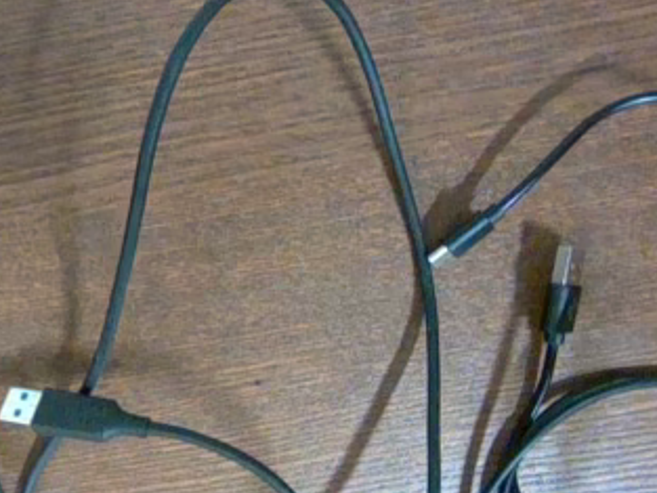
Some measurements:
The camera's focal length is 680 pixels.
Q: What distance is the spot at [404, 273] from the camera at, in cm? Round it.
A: 25
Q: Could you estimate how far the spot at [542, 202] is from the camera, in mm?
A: 257
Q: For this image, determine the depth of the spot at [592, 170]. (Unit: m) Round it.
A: 0.26
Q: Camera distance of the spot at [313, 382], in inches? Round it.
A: 9
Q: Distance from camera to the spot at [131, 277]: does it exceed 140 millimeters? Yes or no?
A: yes
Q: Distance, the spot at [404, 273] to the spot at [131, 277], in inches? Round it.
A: 4
